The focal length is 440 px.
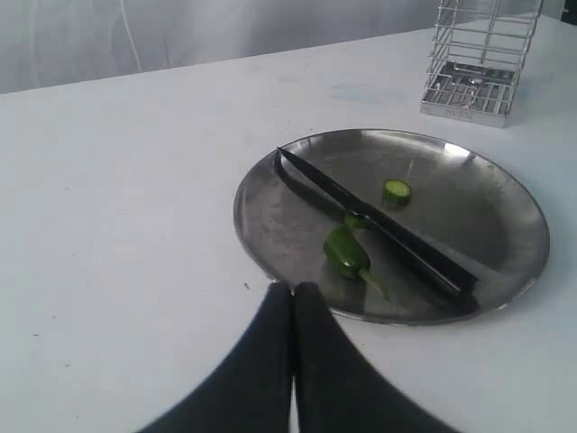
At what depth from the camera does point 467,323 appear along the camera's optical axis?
29.3 cm

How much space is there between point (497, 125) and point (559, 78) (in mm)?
227

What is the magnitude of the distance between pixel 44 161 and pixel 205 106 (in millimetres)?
204

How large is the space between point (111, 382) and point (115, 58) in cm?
58.6

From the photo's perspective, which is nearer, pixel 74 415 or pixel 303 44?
pixel 74 415

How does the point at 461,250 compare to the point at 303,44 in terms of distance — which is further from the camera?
the point at 303,44

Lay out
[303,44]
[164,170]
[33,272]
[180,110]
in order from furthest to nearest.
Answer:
[303,44] > [180,110] > [164,170] > [33,272]

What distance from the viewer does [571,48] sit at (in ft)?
2.553

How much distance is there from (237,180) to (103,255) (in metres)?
0.143

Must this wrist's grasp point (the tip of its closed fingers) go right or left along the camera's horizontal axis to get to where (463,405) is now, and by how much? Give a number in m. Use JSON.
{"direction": "right", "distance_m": 0.095}

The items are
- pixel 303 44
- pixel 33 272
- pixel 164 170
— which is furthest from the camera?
pixel 303 44

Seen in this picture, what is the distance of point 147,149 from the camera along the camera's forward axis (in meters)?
0.493

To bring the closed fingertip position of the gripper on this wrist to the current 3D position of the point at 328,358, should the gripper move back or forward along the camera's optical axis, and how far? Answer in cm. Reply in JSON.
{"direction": "back", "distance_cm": 4.0}

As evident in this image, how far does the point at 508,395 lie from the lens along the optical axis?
9.88 inches

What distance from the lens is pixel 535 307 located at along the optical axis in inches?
11.97

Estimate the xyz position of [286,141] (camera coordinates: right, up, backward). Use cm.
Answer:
(-0.1, 6.3, -50.3)

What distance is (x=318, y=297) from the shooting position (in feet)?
0.338

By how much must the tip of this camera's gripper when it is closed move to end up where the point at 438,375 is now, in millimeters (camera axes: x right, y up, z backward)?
(87, -73, -142)

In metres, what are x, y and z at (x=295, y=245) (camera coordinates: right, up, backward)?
(0.006, -0.039, -0.351)

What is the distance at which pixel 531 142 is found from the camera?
49.8 cm

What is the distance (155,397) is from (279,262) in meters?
0.126

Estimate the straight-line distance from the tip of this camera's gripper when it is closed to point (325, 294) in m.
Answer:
0.196

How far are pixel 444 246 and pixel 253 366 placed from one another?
0.302 m

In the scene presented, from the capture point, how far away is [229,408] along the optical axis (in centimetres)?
6.4

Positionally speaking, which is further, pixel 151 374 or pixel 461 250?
pixel 461 250

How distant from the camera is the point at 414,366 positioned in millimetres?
266

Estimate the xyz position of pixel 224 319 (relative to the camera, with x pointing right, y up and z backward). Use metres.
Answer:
(-0.042, -0.082, -0.296)
